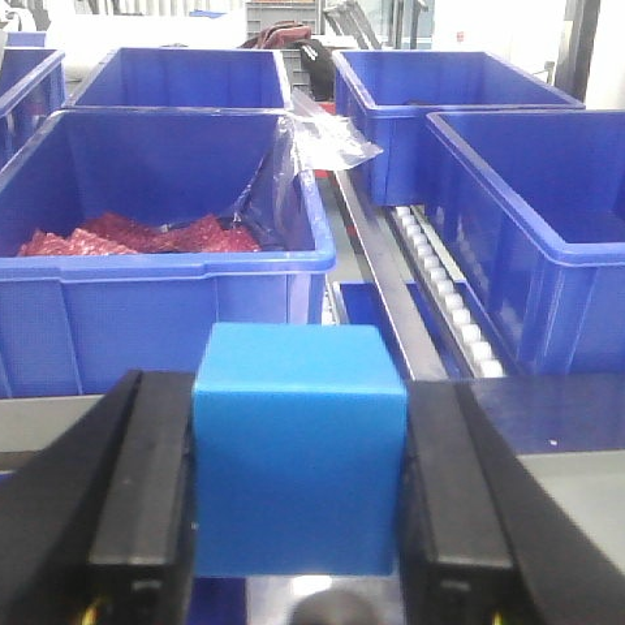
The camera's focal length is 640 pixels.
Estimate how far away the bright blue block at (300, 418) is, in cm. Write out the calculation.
Actual span ≈ 4.4 cm
Endpoints: (300, 326), (300, 573)
Span in pixels = 573 - 326 = 247 px
Distance = focal length · actual span / span in pixels = 640 · 4.4 / 247 = 11.4 cm
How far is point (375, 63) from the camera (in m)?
1.334
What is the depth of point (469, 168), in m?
0.776
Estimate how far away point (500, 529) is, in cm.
7.9
